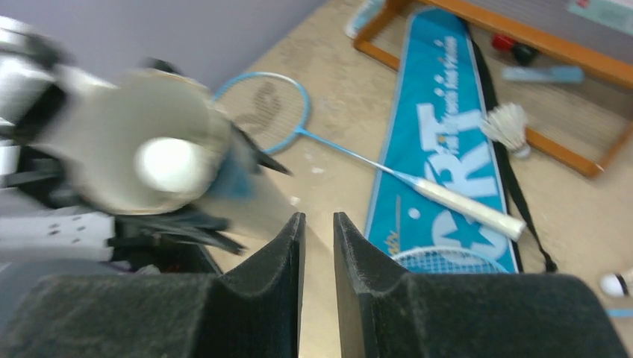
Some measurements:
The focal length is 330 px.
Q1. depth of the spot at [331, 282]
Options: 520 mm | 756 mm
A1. 520 mm

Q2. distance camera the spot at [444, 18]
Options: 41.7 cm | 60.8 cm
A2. 60.8 cm

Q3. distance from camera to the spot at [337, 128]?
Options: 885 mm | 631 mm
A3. 631 mm

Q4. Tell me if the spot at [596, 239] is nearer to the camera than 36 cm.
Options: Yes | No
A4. No

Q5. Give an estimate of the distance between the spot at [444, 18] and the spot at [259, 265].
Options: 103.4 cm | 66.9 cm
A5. 66.9 cm

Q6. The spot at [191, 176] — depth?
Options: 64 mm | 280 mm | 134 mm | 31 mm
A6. 134 mm

